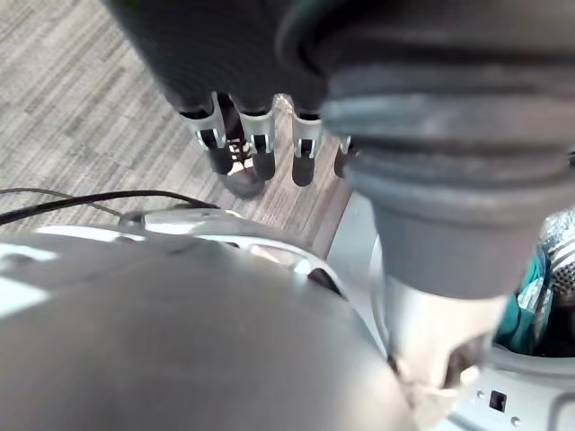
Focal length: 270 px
So is point (264, 92) further from the camera than 3.9 centimetres, would you say?
yes
Can you see whether point (162, 183) or point (317, 310) is farther from the camera?
point (162, 183)
How much farther from the camera is point (22, 47) than point (471, 320) (cm)? Roughly is fine.
around 41 centimetres
How far is point (55, 64) from me, looking through this camera (cm)? Roughly is fine.
around 50 centimetres
How far from the camera would you say point (260, 207) is (cm)? Roughly is fine.
around 62 centimetres
If you stretched a string from point (260, 207) straight to point (162, 183), how long would it be (cm)? Roughly is fine.
around 21 centimetres
Give me the direct distance from point (22, 47) to point (471, 320). Answer in cm. Roughly is fine.
around 76 centimetres
